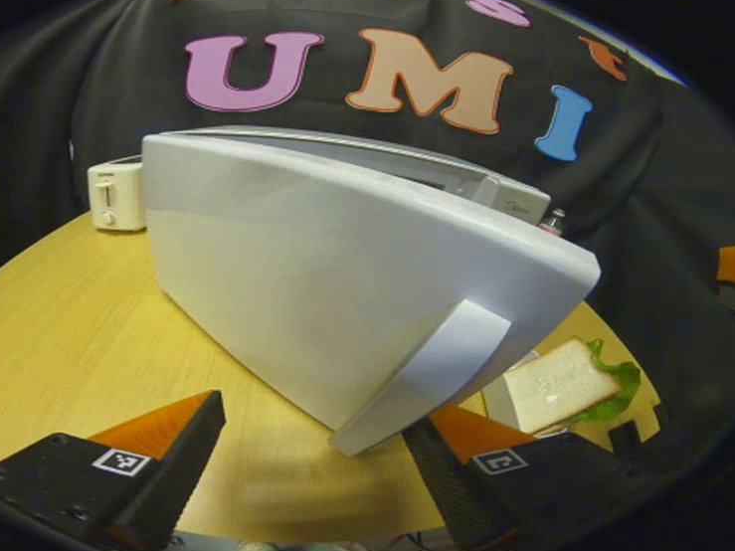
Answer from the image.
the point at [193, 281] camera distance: 24.3 centimeters
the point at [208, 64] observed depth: 46.5 centimeters
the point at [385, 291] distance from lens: 12.8 centimeters
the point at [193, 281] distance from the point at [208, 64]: 59.1 centimeters
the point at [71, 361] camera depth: 19.9 centimeters
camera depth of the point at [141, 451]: 6.8 centimeters
